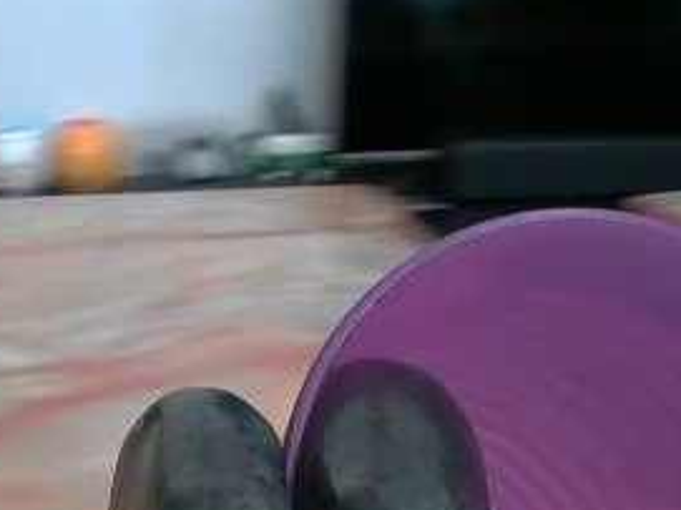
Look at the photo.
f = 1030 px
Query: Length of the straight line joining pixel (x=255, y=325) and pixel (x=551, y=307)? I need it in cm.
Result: 48.5 cm
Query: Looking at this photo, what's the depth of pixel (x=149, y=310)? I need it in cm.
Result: 62.6 cm
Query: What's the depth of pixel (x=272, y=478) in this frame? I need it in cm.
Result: 8.1 cm
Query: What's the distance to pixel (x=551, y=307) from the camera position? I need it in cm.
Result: 12.5 cm
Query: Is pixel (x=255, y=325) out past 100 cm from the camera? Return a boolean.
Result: false
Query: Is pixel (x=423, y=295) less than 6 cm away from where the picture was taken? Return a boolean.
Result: false
